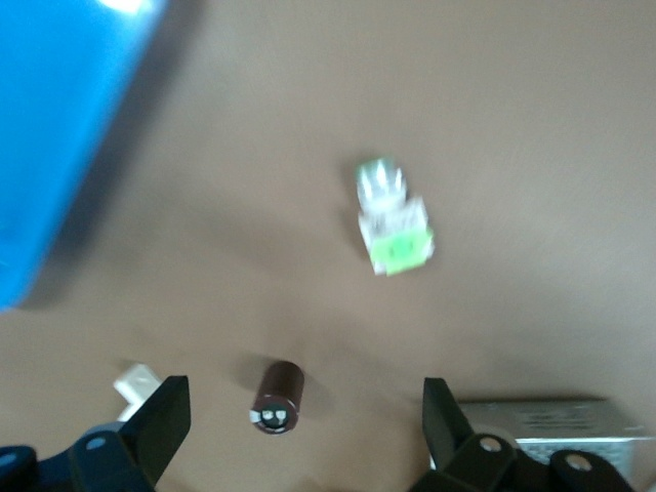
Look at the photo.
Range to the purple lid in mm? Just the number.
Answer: no purple lid in this image
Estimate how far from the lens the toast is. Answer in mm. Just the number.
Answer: no toast in this image
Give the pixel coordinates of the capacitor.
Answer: 277,396
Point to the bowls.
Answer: not in view
